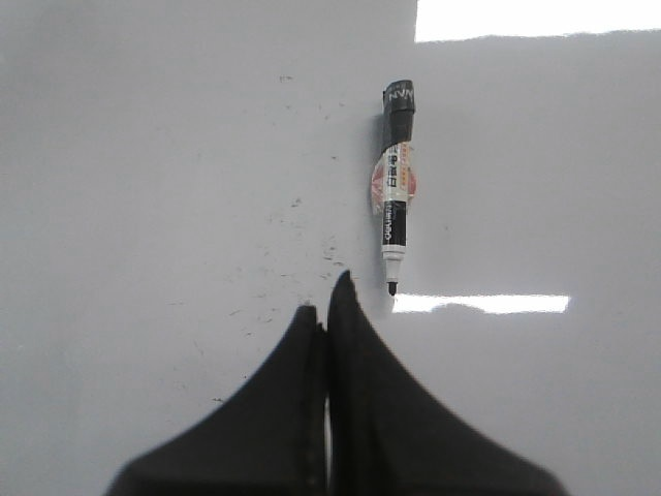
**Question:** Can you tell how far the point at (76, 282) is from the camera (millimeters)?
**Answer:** Looks like 350mm.

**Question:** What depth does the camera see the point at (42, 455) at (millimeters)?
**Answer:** Somewhere near 326mm.

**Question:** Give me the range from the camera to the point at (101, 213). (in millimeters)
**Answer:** About 361mm.

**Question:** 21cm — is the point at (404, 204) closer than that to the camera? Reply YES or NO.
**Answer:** NO

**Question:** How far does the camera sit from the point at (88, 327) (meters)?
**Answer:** Estimated at 0.343m.

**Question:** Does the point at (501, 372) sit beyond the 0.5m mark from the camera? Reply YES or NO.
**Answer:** NO

